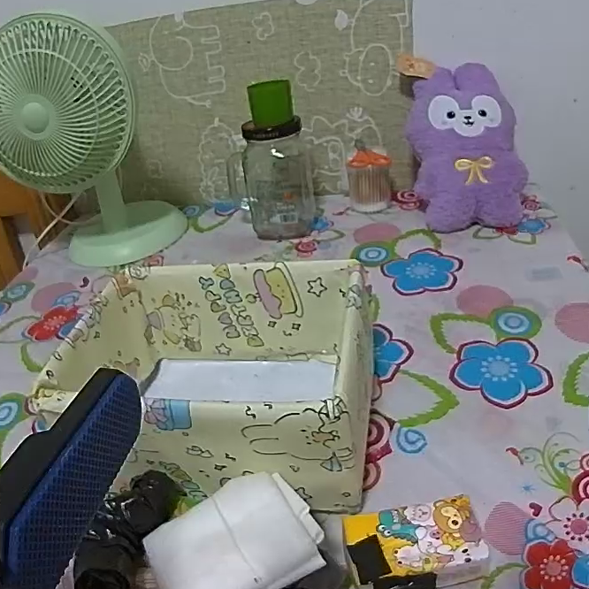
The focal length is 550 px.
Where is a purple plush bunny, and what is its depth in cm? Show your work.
Location: (459, 130)
Edge pixels: (418, 157), (513, 141)
Span in pixels = sqrt((513 - 418)^2 + (157 - 141)^2) = 96 px
Physical span: about 11.9 cm
Distance from the camera = focal length * physical span / span in pixels = 550 * 11.9 / 96 = 68.2 cm
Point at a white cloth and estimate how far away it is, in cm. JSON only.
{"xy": [253, 537], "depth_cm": 23.2}
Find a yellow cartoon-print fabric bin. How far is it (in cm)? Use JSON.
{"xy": [307, 309], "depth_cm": 40.6}
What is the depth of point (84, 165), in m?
0.557
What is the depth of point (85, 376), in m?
0.324
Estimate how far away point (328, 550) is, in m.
0.275
